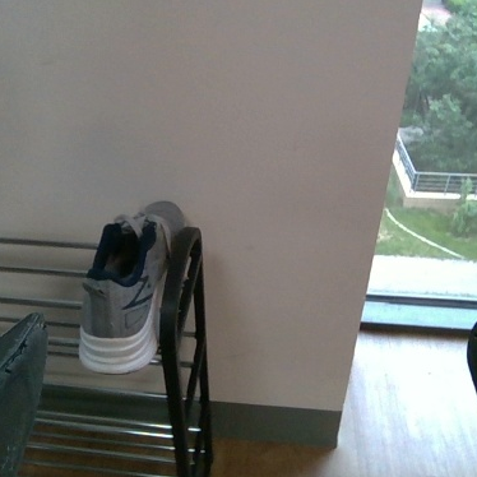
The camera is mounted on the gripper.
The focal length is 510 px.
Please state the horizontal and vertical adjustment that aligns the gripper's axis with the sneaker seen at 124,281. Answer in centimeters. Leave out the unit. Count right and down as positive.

(-10.3, 24.2)

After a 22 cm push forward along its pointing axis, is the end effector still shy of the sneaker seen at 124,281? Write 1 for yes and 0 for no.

1

